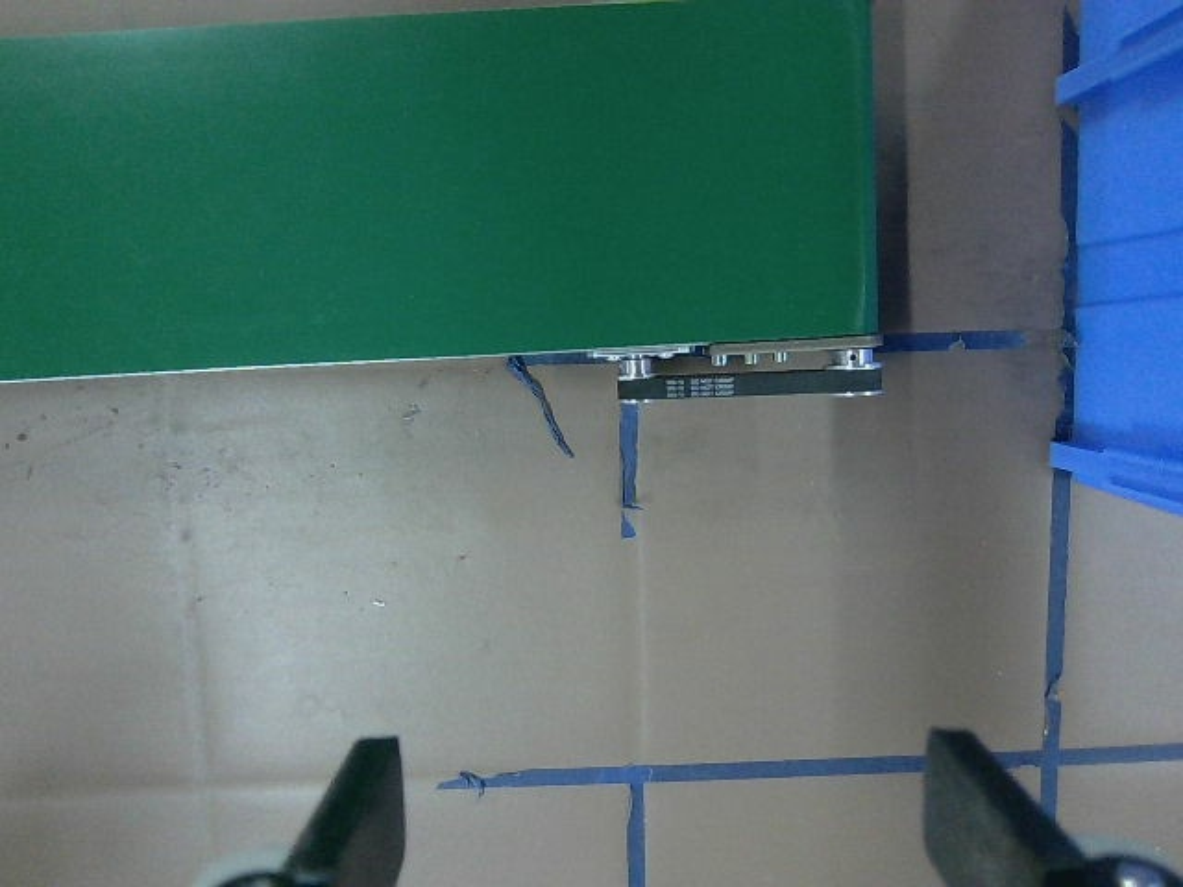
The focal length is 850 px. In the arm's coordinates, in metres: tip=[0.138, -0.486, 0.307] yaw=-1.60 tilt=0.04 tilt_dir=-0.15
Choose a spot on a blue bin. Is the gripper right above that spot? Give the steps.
Blue bin: at (1122, 451)
Going straight down, the gripper lands at: (617, 519)
Gap right in the picture ≈ 0.239 m
Gap up in the picture ≈ 0.037 m
Picture right, in the arm's axes = (cos(yaw), sin(yaw)) = (cos(-1.60), sin(-1.60)) = (-0.029, -1.000)
Picture up, in the arm's axes = (-sin(yaw), cos(yaw)) = (1.000, -0.029)
Move = gap right * picture right + gap up * picture up = 0.239 * (-0.029, -1.000) + 0.037 * (1.000, -0.029) = (0.030, -0.240) m
Goal = tip + move = (0.138, -0.486) + (0.030, -0.240) = (0.168, -0.726) m
Length of the move = sqrt(0.030^2 + (-0.240)^2) = 0.242 m
Lined up (within 0.02 m)? 0.242 >= 0.02, so no
